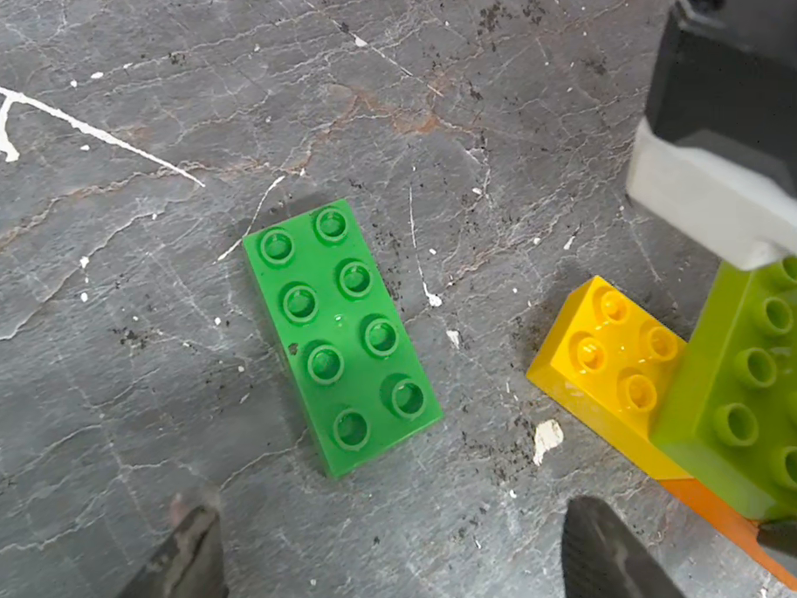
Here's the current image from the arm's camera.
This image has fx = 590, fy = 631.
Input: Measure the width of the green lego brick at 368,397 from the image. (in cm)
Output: 3.1 cm.
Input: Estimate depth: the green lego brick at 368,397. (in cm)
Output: 15.0 cm.
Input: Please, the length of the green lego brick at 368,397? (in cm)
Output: 6.3 cm.
